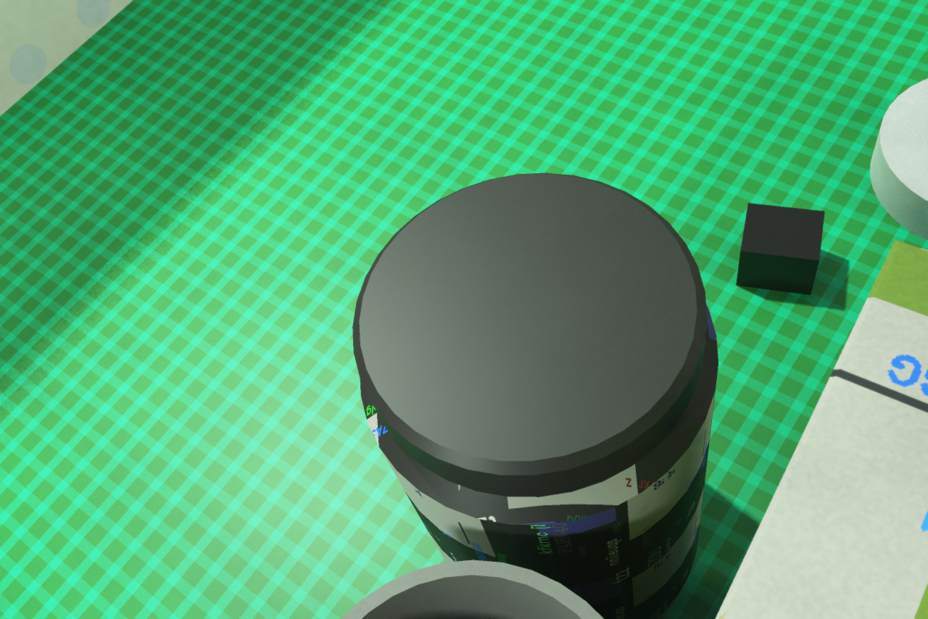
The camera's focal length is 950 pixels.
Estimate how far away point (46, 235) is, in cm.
41.3
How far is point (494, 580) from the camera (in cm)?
18.9
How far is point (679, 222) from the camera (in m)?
0.362
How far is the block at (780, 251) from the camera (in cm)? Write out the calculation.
Physical span ≈ 2.9 cm
Edges: (775, 290), (786, 207)
Span in the image = √((786 - 775)² + (290 - 207)²) = 84 px
Depth = focal length · physical span / span in the image = 950 · 2.9 / 84 = 32.8 cm
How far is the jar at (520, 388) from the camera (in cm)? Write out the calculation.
Physical span ≈ 7.4 cm
Edges: (358, 370), (712, 411)
Span in the image = √((712 - 358)² + (411 - 370)²) = 356 px
Depth = focal length · physical span / span in the image = 950 · 7.4 / 356 = 19.7 cm
